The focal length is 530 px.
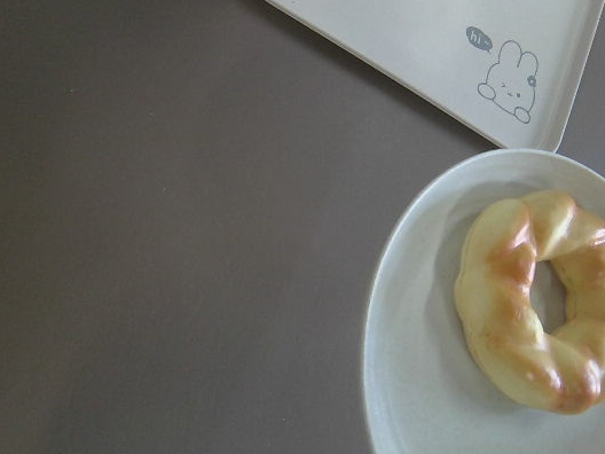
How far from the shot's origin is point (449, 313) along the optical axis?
0.170m

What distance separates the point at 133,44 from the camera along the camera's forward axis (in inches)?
13.60

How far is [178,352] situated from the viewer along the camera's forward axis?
347 mm

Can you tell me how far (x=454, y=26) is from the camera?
43.4cm

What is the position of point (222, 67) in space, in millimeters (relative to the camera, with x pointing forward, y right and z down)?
(365, -54, -109)

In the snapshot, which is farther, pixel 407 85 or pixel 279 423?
pixel 407 85

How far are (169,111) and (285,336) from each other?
0.171 meters

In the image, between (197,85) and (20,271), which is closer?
(20,271)

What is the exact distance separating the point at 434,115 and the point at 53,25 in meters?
0.278

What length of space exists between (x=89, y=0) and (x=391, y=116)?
223 mm

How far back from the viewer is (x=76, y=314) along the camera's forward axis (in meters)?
0.327

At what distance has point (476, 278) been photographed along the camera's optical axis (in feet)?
0.548

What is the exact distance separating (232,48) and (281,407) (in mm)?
249

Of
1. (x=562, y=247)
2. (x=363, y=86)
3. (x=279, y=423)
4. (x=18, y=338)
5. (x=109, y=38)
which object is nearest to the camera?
(x=562, y=247)

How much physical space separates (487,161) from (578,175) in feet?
0.114

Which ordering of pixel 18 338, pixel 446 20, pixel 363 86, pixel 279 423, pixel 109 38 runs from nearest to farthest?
1. pixel 18 338
2. pixel 109 38
3. pixel 279 423
4. pixel 363 86
5. pixel 446 20

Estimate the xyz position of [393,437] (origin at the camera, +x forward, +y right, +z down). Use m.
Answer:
(0.156, 0.027, 0.061)

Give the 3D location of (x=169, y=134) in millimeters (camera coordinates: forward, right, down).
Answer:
(351, -87, -60)

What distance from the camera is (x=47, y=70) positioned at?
0.327 metres

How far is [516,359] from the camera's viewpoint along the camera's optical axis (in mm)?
163

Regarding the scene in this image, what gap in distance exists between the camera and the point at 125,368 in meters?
0.335

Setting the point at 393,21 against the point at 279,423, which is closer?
the point at 279,423

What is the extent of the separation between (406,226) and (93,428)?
0.256 meters
